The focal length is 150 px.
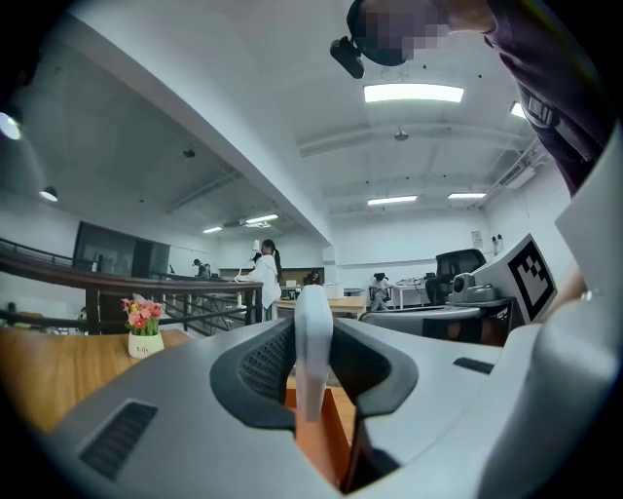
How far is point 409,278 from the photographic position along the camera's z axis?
13.955 ft

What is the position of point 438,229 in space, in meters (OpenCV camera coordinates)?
(4.375, -0.622, 4.121)

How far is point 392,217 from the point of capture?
4.678 metres

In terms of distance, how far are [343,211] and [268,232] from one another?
9.940ft

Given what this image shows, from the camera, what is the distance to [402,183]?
3.331 m

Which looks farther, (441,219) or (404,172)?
(441,219)

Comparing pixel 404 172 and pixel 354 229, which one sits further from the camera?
pixel 354 229

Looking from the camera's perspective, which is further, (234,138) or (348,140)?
(348,140)

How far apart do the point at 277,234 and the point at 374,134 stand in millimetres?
4552

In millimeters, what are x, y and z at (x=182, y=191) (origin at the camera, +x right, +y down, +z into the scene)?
(-3698, -1614, 3281)

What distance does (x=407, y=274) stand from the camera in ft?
14.088

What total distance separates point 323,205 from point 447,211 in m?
4.495

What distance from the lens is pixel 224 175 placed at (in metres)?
2.990

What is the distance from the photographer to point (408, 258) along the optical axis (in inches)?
171.17

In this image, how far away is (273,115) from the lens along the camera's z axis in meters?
1.665

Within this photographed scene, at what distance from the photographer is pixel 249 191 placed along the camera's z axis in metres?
3.587

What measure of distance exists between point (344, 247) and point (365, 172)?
260.0 cm
